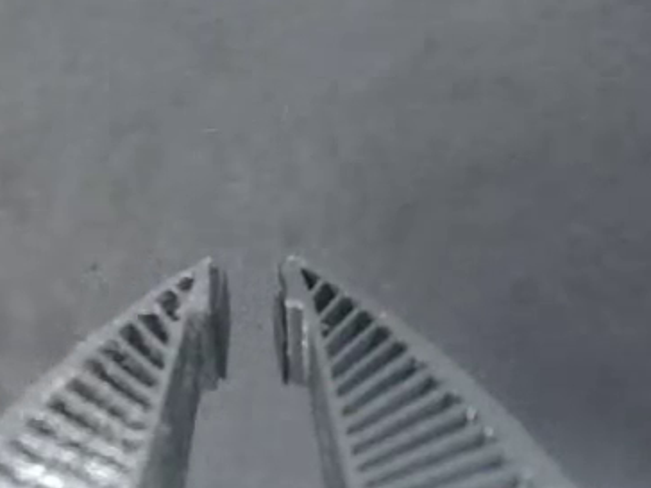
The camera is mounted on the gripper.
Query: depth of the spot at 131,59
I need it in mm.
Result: I'd say 190 millimetres.
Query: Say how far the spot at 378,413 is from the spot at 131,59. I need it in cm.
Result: Straight line: 12.2 centimetres.
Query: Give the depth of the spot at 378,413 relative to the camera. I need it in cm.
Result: It's about 10.1 centimetres away.
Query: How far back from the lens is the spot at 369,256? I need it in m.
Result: Approximately 0.173 metres.
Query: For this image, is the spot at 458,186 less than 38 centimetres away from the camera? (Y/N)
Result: Y
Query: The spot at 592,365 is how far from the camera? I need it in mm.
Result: Depth: 162 millimetres.
